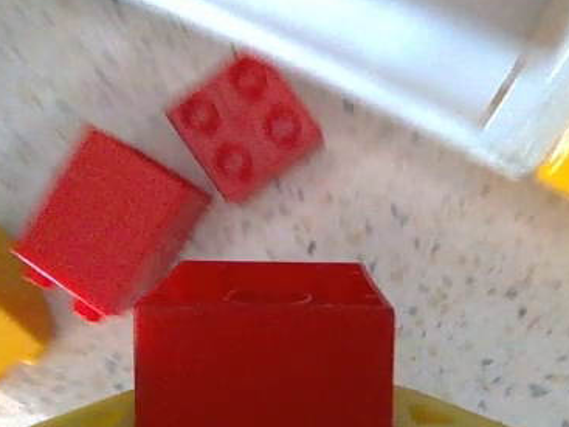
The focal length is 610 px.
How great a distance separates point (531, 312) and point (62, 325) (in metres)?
0.135

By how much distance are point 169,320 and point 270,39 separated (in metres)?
0.094

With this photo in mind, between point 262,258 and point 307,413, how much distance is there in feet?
0.355

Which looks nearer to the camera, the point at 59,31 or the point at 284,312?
the point at 284,312

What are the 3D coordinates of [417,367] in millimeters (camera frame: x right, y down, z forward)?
(37, 42, 171)

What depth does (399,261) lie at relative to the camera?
0.173 meters

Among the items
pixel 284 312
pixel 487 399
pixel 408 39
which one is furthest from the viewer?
pixel 487 399

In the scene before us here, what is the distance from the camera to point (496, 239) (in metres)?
0.170

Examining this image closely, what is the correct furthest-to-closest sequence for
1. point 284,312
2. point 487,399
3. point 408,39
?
1. point 487,399
2. point 408,39
3. point 284,312

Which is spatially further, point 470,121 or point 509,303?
point 509,303

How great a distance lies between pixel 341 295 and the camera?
0.084m

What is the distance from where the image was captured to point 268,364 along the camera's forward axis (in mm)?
69

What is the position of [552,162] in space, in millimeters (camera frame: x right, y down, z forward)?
(59, -11, 135)

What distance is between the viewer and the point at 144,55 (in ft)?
0.604

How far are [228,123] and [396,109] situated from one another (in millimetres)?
44

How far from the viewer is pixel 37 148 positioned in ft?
0.610

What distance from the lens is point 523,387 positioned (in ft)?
0.550

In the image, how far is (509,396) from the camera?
168mm

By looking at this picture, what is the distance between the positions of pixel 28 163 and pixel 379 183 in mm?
108

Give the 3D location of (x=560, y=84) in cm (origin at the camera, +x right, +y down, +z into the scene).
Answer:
(5.5, -2.6, 12.3)

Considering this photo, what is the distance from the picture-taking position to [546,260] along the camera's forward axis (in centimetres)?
16.9

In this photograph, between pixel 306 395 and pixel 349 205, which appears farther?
pixel 349 205

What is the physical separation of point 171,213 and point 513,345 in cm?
9.9
